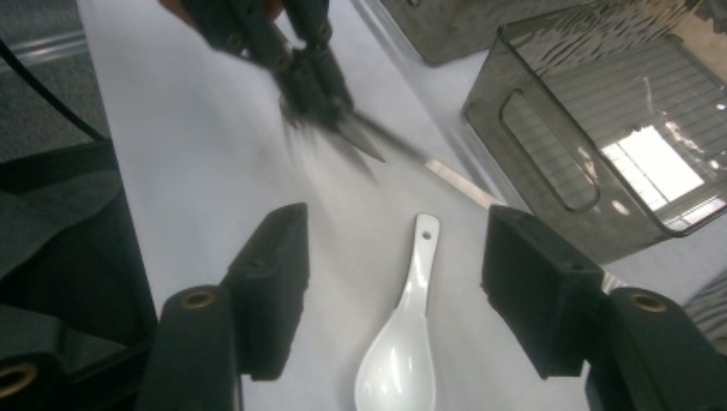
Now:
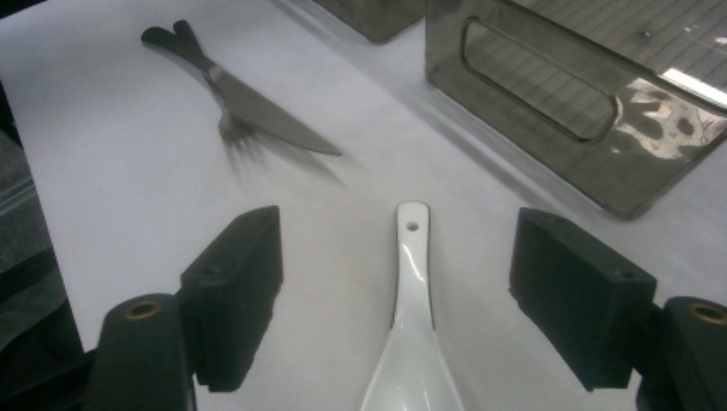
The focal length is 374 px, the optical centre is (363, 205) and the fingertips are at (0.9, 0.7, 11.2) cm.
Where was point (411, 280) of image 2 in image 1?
[416, 279]
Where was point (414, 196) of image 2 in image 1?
[431, 209]
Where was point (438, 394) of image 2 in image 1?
[419, 362]
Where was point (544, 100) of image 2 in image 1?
[548, 161]
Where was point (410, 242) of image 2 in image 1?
[422, 248]
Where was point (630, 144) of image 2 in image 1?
[597, 222]
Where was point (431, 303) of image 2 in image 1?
[427, 300]
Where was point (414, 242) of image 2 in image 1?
[425, 249]
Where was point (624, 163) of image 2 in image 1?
[589, 233]
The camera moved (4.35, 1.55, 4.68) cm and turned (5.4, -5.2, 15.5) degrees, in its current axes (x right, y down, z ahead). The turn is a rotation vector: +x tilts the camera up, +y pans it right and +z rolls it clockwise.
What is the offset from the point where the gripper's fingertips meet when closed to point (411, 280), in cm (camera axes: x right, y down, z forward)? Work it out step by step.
Match in image 1: (416, 279)
Lens distortion: small
Corrected for the turn = (416, 279) rotated by (-5.4, 5.2, -15.5) degrees = (476, 295)
Disparity in x = 476 − 411 = 65 px
Pixels from centre = 476 − 363 = 113 px
Depth = (focal length × move right − pixels from centre × move ahead) ÷ disparity = (374 × 4.35 − 113 × 4.68) ÷ 65 = (1626.9 − 528.84) ÷ 65 = 1098.06 ÷ 65 = 16.9 cm
Right of the camera = (x − centre x) × depth ÷ focal length = (411 − 363) × 16.9 ÷ 374 = 2.2 cm
Down from the camera = (y − centre y) × depth ÷ focal length = (280 − 205) × 16.9 ÷ 374 = 3.4 cm
Offset = (right, down, depth) − fingertips = (2.2, 3.4, 16.9) − (0.9, 0.7, 11.2) = (1.3, 2.7, 5.7) cm
Is that point where the fingertips would close? no
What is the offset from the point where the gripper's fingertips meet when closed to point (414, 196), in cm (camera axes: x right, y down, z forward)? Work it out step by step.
Match in image 1: (431, 209)
Lens distortion: small
Corrected for the turn = (431, 209) rotated by (-5.4, 5.2, -15.5) degrees = (470, 221)
Disparity in x = 470 − 414 = 56 px
Pixels from centre = 470 − 363 = 107 px
Depth = (focal length × move right − pixels from centre × move ahead) ÷ disparity = (374 × 4.35 − 107 × 4.68) ÷ 56 = (1626.9 − 500.76) ÷ 56 = 1126.14 ÷ 56 = 20.1 cm
Right of the camera = (x − centre x) × depth ÷ focal length = (414 − 363) × 20.1 ÷ 374 = 2.7 cm
Down from the camera = (y − centre y) × depth ÷ focal length = (196 − 205) × 20.1 ÷ 374 = -0.5 cm
Offset = (right, down, depth) − fingertips = (2.7, -0.5, 20.1) − (0.9, 0.7, 11.2) = (1.8, -1.2, 8.9) cm
Is that point where the fingertips would close? no
